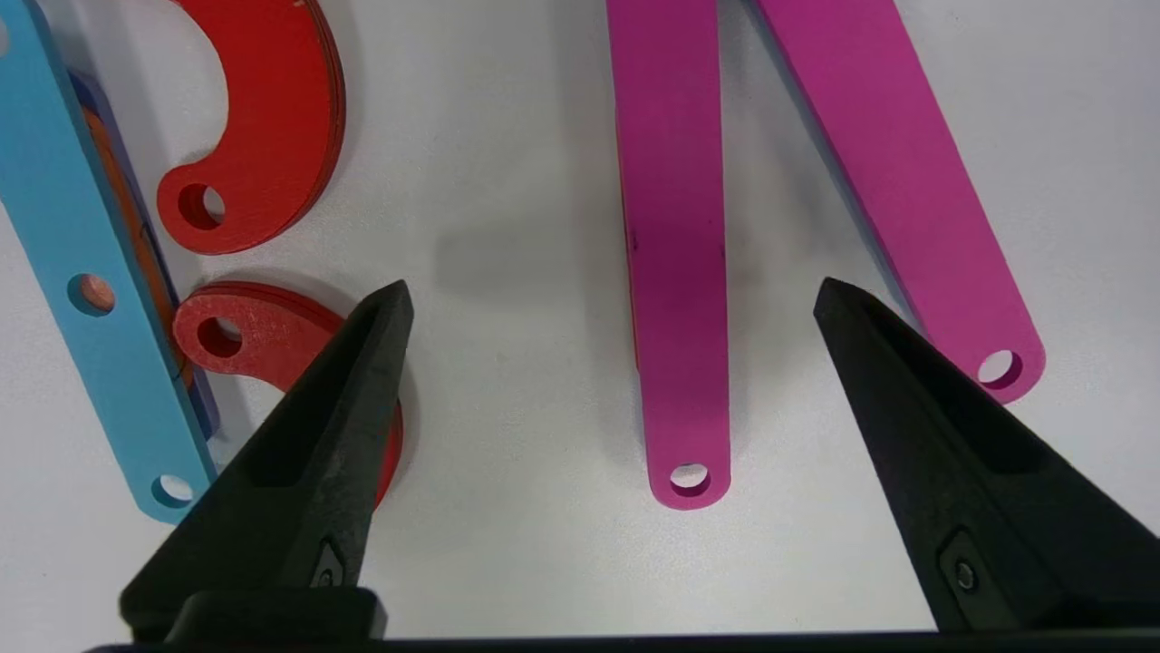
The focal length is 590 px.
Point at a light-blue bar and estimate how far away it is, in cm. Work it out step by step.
Position in the image: (81, 271)
Endpoints: (38, 281), (132, 244)
Span in the image = sqrt((132 - 38)^2 + (281 - 244)^2) = 101 px
Physical span: about 2.1 cm
Distance = focal length * physical span / span in the image = 590 * 2.1 / 101 = 12.3 cm
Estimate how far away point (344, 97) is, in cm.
12.1
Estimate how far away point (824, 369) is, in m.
0.142
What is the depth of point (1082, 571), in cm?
6.4
